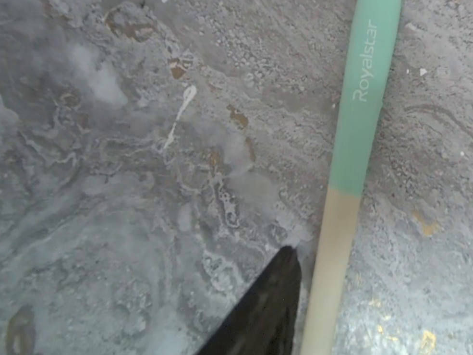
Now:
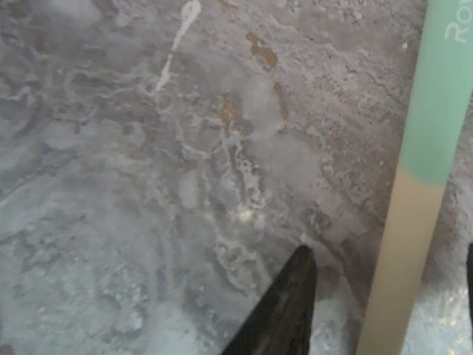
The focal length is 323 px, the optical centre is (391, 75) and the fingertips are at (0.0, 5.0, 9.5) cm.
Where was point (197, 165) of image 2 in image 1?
[191, 198]
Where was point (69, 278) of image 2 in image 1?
[92, 294]
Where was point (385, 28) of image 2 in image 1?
[320, 95]
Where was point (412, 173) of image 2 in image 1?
[338, 188]
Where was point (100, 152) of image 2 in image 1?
[122, 195]
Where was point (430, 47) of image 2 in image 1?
[344, 105]
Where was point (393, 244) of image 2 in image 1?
[327, 240]
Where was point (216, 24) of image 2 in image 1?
[207, 100]
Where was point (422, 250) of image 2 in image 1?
[348, 244]
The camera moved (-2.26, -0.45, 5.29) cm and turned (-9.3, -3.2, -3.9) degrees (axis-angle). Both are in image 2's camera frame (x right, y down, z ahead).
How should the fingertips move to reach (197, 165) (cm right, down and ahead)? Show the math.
In image 1: (191, 198)
Lens distortion: small, but non-square pixels can throw off triangulation
Estimated depth ≈ 9.6 cm
Right of the camera ≈ -5.8 cm
Down from the camera ≈ 2.5 cm
From the fingertips = (right, down, depth) - fingertips = (-5.8, 2.5, 9.6) - (0.0, 5.0, 9.5) = (-5.8, -2.5, 0.1) cm
If I closed now, would that point be between the fingertips? no
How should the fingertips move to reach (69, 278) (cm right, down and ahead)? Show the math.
In image 1: (92, 294)
Lens distortion: small
Without the rotation = (92, 294) rotated by (9.3, 3.2, 3.9) degrees = (135, 200)
Disparity in y = 200 - 278 = -78 px
Pixels from centre = 200 - 75 = 125 px
Depth = (focal length × move down - pixels from centre × move ahead) / disparity = (323 × (-0.45) - 125 × 5.29) / (-78) = (-145.35 - 661.25) / (-78) = -806.6 / (-78) = 10.3 cm
Right of the camera ≈ -10.3 cm
Down from the camera ≈ 6.1 cm
From the fingertips = (right, down, depth) - fingertips = (-10.3, 6.1, 10.3) - (0.0, 5.0, 9.5) = (-10.3, 1.1, 0.8) cm
If I closed now, would that point be between the fingertips? no
